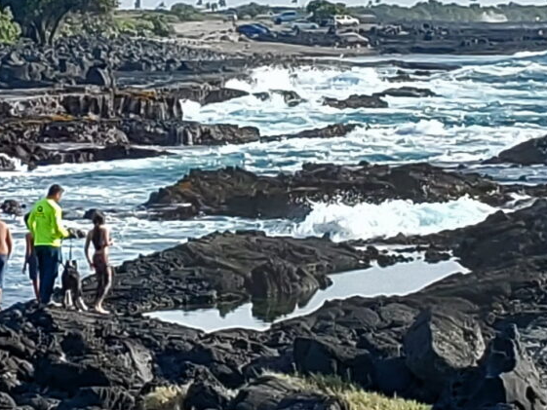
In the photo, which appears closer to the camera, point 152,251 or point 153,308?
point 153,308

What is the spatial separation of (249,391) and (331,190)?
2167 centimetres

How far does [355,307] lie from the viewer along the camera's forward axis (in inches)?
882

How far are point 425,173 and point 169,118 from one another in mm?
20429

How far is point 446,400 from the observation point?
1627 cm

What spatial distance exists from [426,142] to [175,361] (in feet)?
118

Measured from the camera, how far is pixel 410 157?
49.8 meters

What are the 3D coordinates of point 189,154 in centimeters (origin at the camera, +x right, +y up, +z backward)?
(-235, 142, -5147)

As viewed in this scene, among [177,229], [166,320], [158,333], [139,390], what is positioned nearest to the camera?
[139,390]

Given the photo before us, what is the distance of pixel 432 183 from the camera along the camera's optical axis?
39.3m

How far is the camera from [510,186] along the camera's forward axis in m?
41.2

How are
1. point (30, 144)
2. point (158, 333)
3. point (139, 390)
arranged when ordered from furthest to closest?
point (30, 144), point (158, 333), point (139, 390)

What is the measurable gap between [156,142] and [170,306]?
91.3ft

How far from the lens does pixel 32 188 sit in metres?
41.8

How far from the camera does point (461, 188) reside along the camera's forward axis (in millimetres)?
39405

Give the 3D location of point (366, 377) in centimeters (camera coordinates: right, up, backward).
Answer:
(94, -175, -1867)

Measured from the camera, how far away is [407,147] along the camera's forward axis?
52.9 meters

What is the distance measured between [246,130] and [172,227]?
69.8 ft

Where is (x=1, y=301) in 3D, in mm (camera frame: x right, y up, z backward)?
(-3851, -1367, -25924)

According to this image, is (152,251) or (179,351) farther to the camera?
(152,251)

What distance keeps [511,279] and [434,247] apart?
5939 mm

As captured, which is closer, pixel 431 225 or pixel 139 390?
pixel 139 390

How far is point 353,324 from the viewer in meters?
21.4
